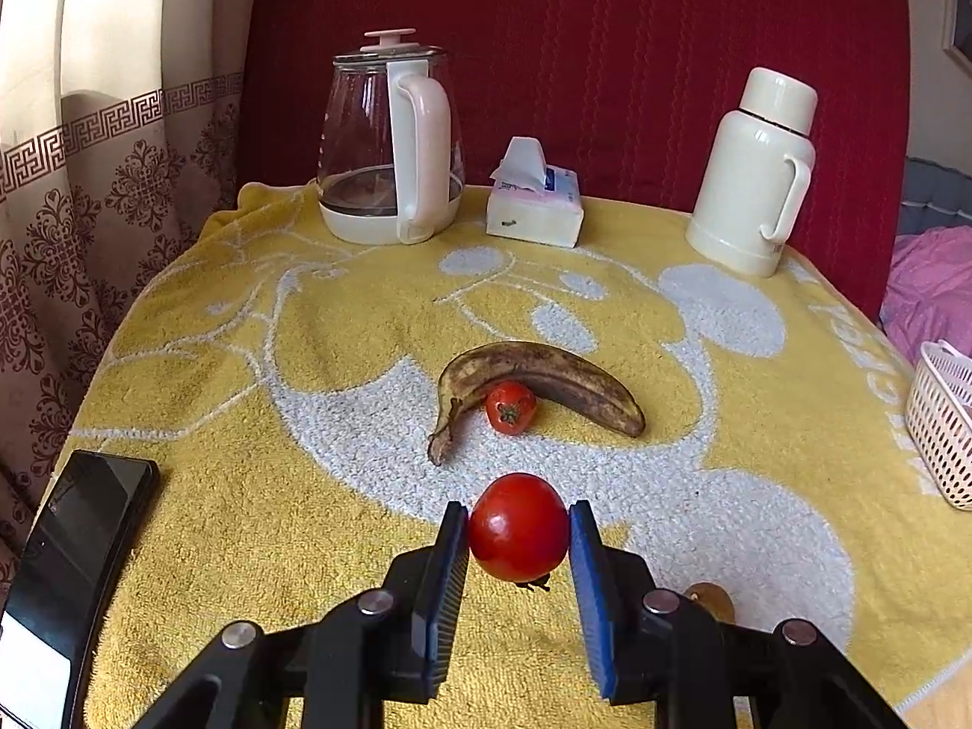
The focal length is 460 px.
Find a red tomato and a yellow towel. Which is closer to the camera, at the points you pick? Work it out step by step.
Red tomato: pixel (520, 529), depth ~ 10.8 cm
Yellow towel: pixel (275, 367), depth ~ 25.8 cm
Comparison: 10.8 < 25.8
Closer: red tomato
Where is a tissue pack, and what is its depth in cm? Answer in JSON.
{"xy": [532, 199], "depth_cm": 41.3}
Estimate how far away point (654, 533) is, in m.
0.215
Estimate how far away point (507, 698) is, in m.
0.147
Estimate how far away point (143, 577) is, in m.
0.145
